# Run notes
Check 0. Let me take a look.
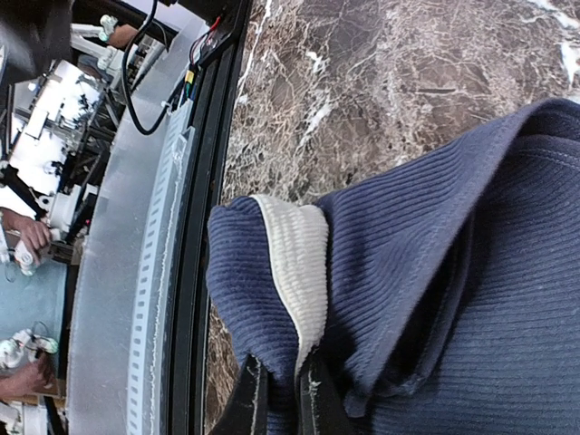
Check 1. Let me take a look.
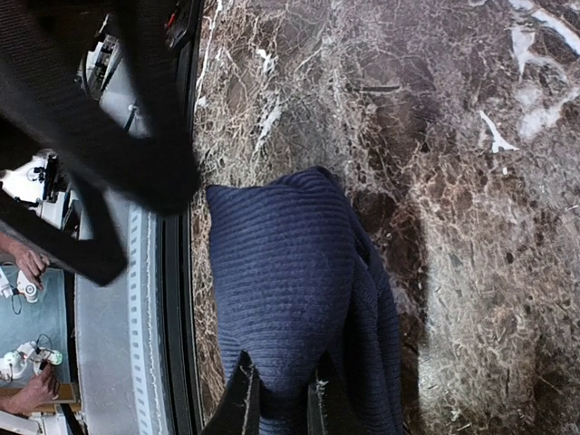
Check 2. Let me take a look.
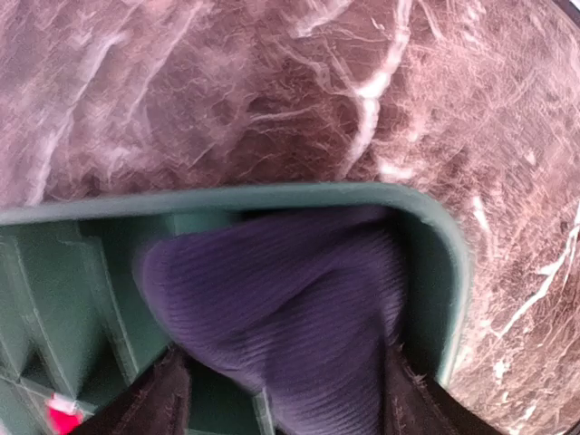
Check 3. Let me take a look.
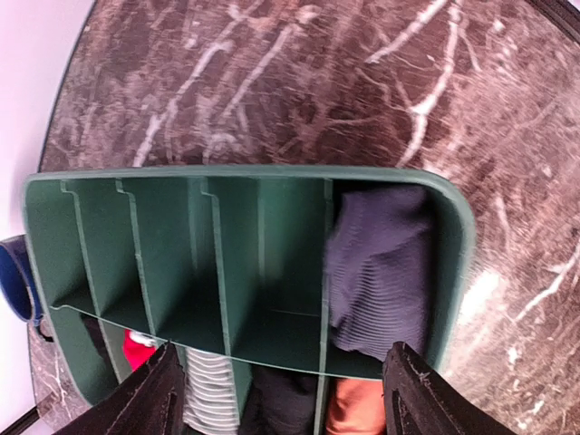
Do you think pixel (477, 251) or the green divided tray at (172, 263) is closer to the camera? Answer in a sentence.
For pixel (477, 251) versus the green divided tray at (172, 263), closer to the camera is pixel (477, 251).
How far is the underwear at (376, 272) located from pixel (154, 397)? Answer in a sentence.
Between the underwear at (376, 272) and pixel (154, 397), the distance is 4.3 inches.
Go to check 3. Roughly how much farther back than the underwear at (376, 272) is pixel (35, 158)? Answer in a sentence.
The additional distance from the camera to pixel (35, 158), beyond the underwear at (376, 272), is 6.5 inches.
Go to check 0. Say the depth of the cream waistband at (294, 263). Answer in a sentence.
From where the picture was taken, the cream waistband at (294, 263) is about 3.6 inches away.
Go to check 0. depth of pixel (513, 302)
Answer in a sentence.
The photo places pixel (513, 302) at a depth of 2.5 inches.
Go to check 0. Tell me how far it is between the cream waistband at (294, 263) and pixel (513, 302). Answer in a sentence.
Measured point to point, the cream waistband at (294, 263) and pixel (513, 302) are 2.5 inches apart.
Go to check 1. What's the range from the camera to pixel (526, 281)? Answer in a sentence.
The camera sees pixel (526, 281) at a depth of 2.6 inches.
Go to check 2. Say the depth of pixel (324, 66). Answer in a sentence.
Pixel (324, 66) has a depth from the camera of 5.5 inches.
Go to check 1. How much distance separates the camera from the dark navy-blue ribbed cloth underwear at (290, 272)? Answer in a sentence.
The dark navy-blue ribbed cloth underwear at (290, 272) has a depth from the camera of 3.1 inches.
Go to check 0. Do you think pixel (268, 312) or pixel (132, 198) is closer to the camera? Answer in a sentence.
Of pixel (268, 312) and pixel (132, 198), the camera is closer to pixel (268, 312).
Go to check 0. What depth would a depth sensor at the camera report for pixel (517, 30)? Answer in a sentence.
The depth of pixel (517, 30) is 3.3 inches.
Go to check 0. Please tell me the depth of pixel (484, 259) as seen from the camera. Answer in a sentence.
Judging by eye, pixel (484, 259) is 2.9 inches from the camera.
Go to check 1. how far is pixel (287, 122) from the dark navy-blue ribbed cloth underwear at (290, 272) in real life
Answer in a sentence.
From the dark navy-blue ribbed cloth underwear at (290, 272) to pixel (287, 122) it is 3.7 inches.
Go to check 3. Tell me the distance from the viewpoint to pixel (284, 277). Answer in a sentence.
The camera's distance to pixel (284, 277) comes out to 9.0 inches.
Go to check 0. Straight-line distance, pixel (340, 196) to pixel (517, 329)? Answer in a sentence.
Taking depth into account, pixel (340, 196) and pixel (517, 329) are 2.7 inches apart.
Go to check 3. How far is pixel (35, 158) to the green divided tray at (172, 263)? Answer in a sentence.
Measured point to point, pixel (35, 158) and the green divided tray at (172, 263) are 10.8 inches apart.
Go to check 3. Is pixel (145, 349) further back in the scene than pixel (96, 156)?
Nope
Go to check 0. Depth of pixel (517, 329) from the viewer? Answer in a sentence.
The camera is separated from pixel (517, 329) by 2.4 inches.
